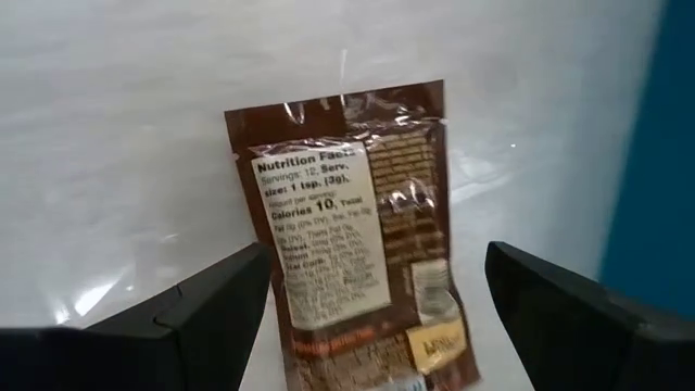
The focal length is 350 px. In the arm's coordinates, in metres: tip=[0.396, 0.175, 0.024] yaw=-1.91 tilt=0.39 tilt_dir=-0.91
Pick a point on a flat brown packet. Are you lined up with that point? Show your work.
Flat brown packet: pixel (353, 218)
Spot straight below the gripper: (367, 250)
Error right in the picture ~ -0.005 m
Error up in the picture ~ 0.012 m
Picture right, in the arm's axes = (cos(yaw), sin(yaw)) = (cos(-1.91), sin(-1.91)) = (-0.333, -0.943)
Picture up, in the arm's axes = (-sin(yaw), cos(yaw)) = (0.943, -0.333)
Move = error right * picture right + error up * picture up = -0.005 * (-0.333, -0.943) + 0.012 * (0.943, -0.333) = (0.013, 0.001) m
Target = tip + move = (0.396, 0.175) + (0.013, 0.001) = (0.409, 0.176) m
Length of the move = sqrt(0.013**2 + 0.001**2) = 0.013 m
Lined up (within 0.02 m)? 0.013 < 0.02, so yes
